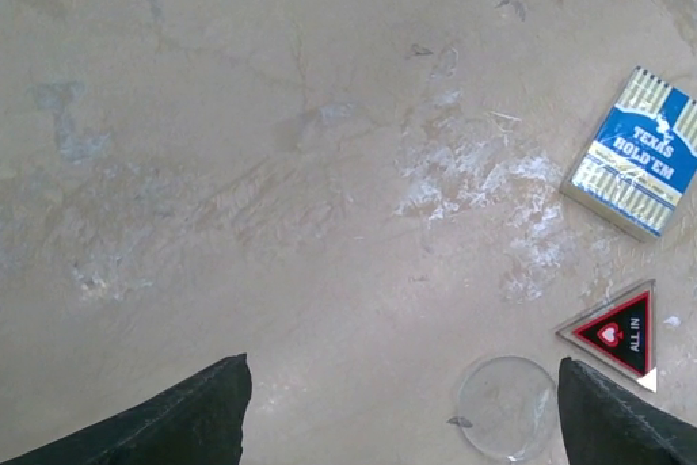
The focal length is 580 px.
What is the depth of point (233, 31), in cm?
37.2
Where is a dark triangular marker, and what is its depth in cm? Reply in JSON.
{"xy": [610, 330], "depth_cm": 36.2}
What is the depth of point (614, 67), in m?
0.386
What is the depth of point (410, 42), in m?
0.379
